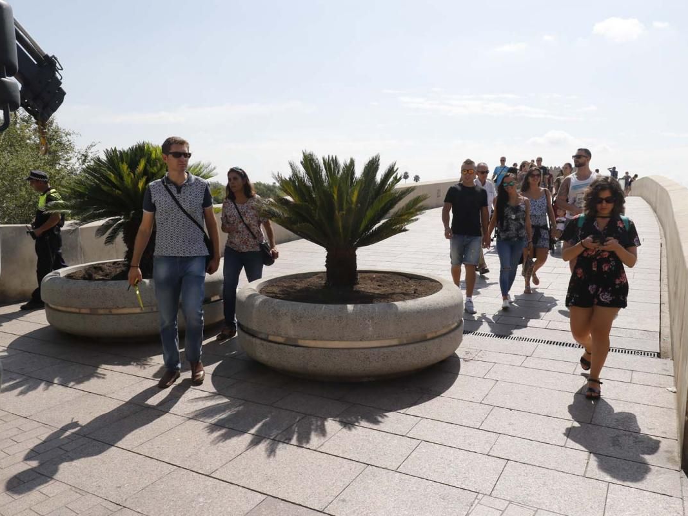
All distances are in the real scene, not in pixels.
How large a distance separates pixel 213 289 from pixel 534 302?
3.99 m

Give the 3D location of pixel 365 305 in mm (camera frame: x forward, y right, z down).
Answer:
(4765, 169, 366)

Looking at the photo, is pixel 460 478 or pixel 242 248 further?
pixel 242 248

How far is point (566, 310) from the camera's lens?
23.9 ft

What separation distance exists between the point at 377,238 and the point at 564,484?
2.97 metres

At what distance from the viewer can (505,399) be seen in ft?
15.0

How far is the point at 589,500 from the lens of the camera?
3.18 m

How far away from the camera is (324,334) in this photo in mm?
4678

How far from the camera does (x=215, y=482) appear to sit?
3.41m

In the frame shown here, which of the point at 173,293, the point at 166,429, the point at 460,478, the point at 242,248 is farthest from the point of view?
the point at 242,248

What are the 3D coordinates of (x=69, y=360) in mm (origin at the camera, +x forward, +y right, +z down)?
(5725, -2563, 956)

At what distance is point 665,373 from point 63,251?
305 inches

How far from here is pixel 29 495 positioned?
3.33 meters

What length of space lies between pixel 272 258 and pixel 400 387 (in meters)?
2.22

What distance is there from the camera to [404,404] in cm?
451

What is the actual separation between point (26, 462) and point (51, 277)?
3.12m

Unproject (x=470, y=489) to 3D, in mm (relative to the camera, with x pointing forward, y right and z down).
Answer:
(3308, 675, 1236)

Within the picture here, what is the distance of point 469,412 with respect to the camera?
4339mm

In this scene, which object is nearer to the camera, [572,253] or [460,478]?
[460,478]

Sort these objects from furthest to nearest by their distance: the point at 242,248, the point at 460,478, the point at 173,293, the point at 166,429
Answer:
the point at 242,248
the point at 173,293
the point at 166,429
the point at 460,478

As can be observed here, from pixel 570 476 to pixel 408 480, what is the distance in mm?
902

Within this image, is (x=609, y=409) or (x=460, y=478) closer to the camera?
(x=460, y=478)

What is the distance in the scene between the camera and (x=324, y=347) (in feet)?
15.4
